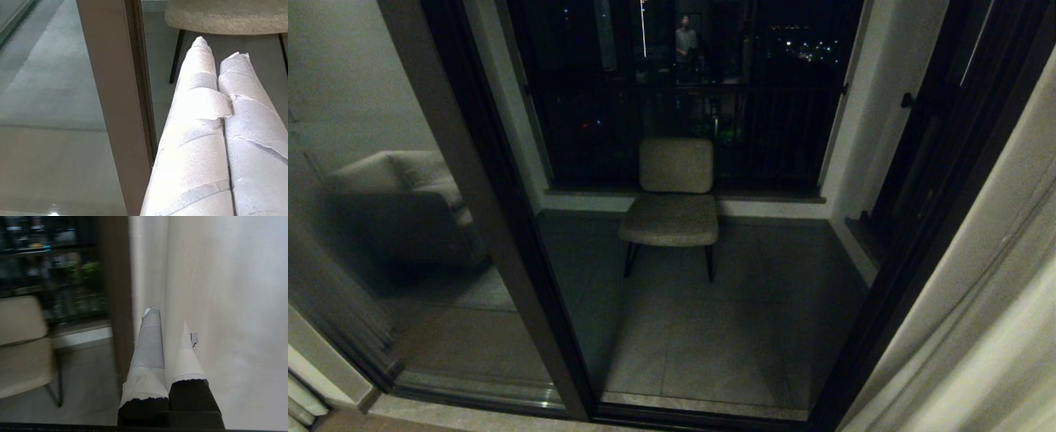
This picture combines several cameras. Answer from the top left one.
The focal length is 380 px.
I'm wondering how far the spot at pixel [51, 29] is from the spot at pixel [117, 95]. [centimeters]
16.6 centimeters.

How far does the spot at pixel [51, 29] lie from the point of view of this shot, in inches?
26.8 inches.

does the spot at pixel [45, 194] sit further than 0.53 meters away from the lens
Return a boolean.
True

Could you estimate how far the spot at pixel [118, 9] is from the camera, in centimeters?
59.3 centimeters.

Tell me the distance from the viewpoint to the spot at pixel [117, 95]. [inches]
28.8 inches.

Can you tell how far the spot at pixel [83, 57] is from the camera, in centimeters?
71.3 centimeters.

